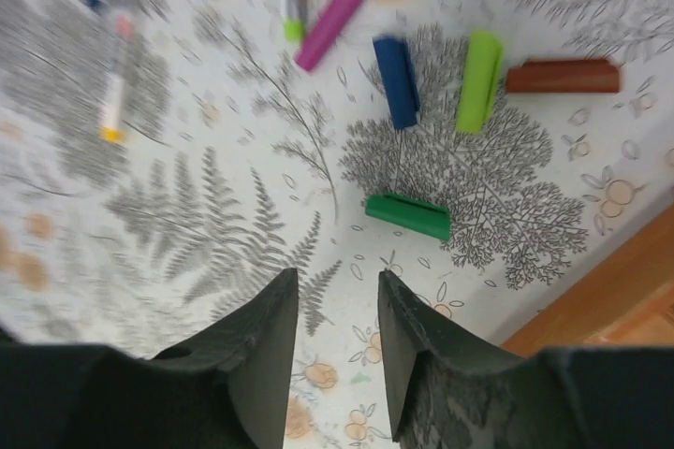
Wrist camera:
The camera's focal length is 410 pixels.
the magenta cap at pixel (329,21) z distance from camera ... 187 millimetres
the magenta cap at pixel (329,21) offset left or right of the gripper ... left 5 millimetres
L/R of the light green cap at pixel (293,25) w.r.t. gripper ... left
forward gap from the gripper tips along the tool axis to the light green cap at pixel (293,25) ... 114 millimetres
